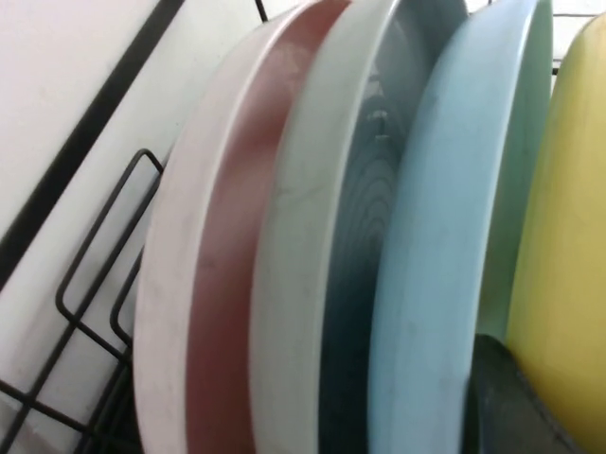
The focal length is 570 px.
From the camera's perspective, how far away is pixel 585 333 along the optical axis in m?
0.10

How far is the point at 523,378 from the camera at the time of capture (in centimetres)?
9.4

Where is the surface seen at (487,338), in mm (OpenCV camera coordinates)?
(35, 20, 112)

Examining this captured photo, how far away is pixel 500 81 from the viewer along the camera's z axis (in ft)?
0.39

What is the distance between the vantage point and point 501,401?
0.285ft

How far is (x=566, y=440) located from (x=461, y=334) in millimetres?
32

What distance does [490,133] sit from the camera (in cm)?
11.5

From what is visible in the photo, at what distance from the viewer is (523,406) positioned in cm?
8.6

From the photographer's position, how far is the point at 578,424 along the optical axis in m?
0.10

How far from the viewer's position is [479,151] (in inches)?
4.52

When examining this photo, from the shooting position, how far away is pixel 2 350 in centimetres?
23.8

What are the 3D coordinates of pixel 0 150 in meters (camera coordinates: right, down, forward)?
(-0.116, -0.031, 0.221)

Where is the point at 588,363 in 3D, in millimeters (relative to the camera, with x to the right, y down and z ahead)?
(48, 23, 99)
